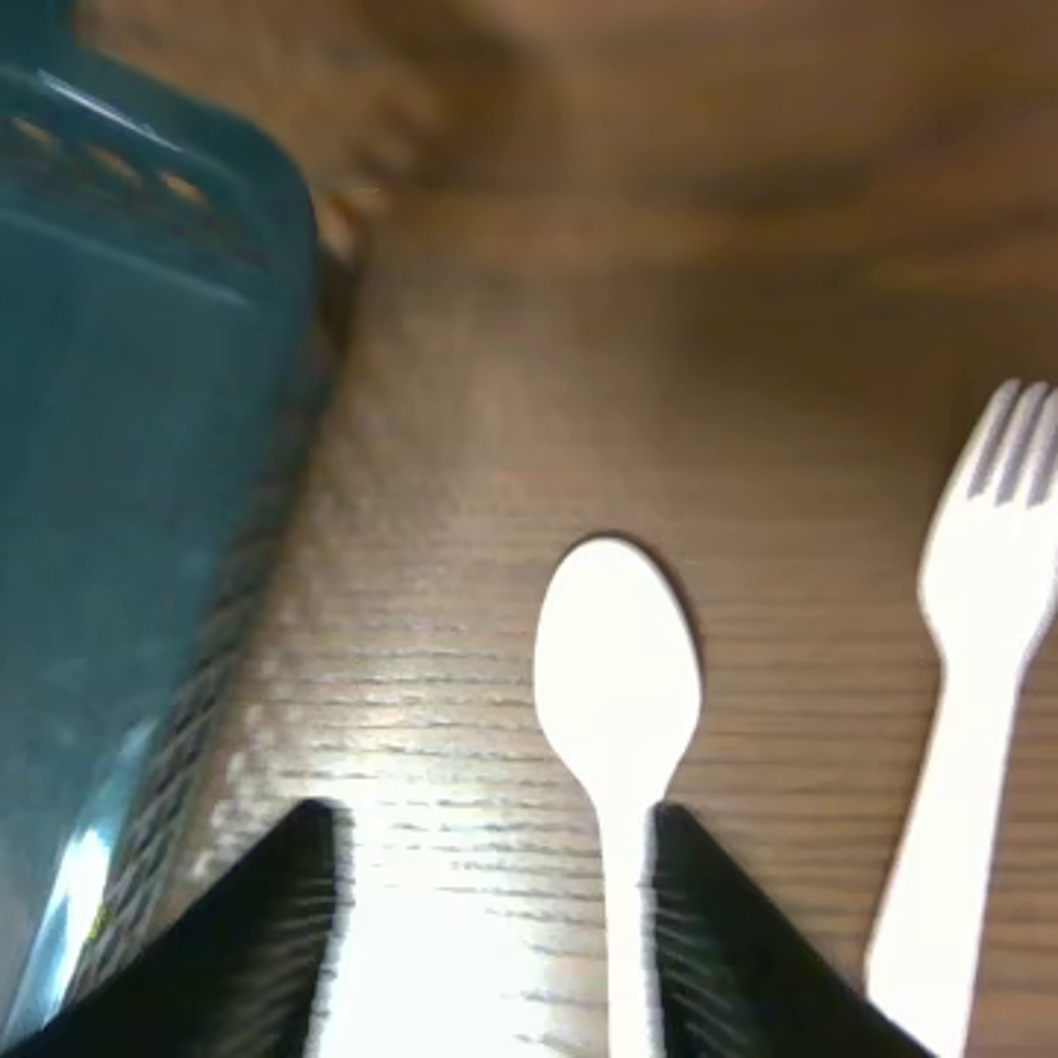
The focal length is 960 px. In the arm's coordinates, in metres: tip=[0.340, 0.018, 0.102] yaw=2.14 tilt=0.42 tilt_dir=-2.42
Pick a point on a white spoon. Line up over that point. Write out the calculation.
White spoon: at (618, 659)
Where the gripper would land: (525, 682)
Gap right in the image ≈ 0.020 m
Gap up in the image ≈ 0.005 m
Image right, in the arm's axes = (cos(yaw), sin(yaw)) = (cos(2.14), sin(2.14)) = (-0.539, 0.842)
Image up, in the arm's axes = (-sin(yaw), cos(yaw)) = (-0.842, -0.539)
Move = gap right · image right + gap up · image up = 0.020 · (-0.539, 0.842) + 0.005 · (-0.842, -0.539) = (-0.015, 0.014) m
Goal = tip + move = (0.340, 0.018) + (-0.015, 0.014) = (0.325, 0.032) m
Distance to move = √((-0.015)² + 0.014²) = 0.021 m
Already lined up (within 0.02 m)? 0.021 ≥ 0.02, so no
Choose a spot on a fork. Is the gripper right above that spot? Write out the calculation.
Fork: at (1009, 501)
Where the gripper would land: (525, 682)
Gap right in the image ≈ 0.099 m
Gap up in the image ≈ 0.040 m
Image right, in the arm's axes = (cos(yaw), sin(yaw)) = (cos(2.14), sin(2.14)) = (-0.539, 0.842)
Image up, in the arm's axes = (-sin(yaw), cos(yaw)) = (-0.842, -0.539)
Move = gap right · image right + gap up · image up = 0.099 · (-0.539, 0.842) + 0.040 · (-0.842, -0.539) = (-0.087, 0.062) m
Goal = tip + move = (0.340, 0.018) + (-0.087, 0.062) = (0.253, 0.080) m
Distance to move = √((-0.087)² + 0.062²) = 0.107 m
Lined up (within 0.02 m)? 0.107 ≥ 0.02, so no
